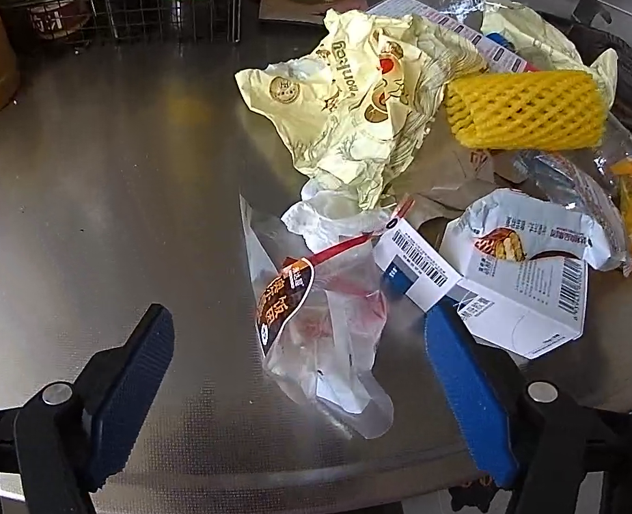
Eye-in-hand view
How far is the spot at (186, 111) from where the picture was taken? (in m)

~0.250 m

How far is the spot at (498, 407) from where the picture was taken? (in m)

~0.076 m

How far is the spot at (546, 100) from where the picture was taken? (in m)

~0.176 m

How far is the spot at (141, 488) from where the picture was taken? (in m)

~0.153 m

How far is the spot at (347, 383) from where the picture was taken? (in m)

~0.148 m

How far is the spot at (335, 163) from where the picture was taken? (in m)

~0.209 m

